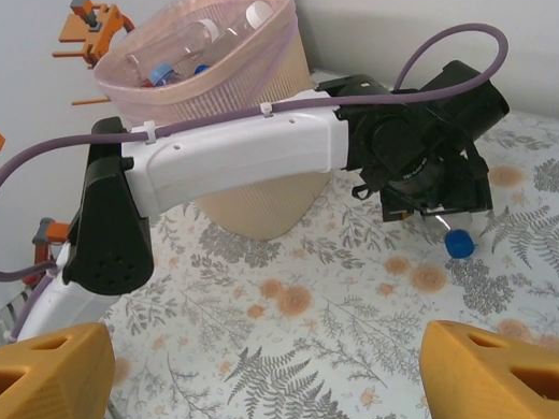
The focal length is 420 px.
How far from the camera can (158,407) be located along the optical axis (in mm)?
535

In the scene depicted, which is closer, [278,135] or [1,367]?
[1,367]

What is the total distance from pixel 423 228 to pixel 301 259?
173 millimetres

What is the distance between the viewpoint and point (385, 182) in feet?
1.320

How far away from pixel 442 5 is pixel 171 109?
497 mm

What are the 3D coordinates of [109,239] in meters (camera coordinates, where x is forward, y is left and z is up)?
(0.320, 0.130, -0.023)

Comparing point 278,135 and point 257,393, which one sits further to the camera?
point 257,393

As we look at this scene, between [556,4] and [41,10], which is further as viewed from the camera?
[41,10]

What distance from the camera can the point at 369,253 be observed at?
58.6 cm

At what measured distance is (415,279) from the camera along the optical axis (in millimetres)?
538

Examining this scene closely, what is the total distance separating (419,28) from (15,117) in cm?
70.0

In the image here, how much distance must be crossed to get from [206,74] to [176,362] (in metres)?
0.376

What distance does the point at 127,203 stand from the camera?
1.009ft

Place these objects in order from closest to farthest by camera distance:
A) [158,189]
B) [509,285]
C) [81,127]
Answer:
[158,189]
[509,285]
[81,127]

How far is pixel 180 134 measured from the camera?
0.328 meters

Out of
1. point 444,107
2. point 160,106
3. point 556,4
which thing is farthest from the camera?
point 556,4

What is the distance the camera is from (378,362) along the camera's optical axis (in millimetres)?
486

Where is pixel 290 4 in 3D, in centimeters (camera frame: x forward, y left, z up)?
(49.0, -1.3, 24.3)

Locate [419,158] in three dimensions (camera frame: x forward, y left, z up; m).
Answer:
(0.386, -0.127, 0.046)

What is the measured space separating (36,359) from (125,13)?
2.498 ft

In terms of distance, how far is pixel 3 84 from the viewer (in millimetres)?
623

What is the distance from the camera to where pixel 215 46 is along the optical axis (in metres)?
0.667

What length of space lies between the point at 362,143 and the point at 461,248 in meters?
0.234
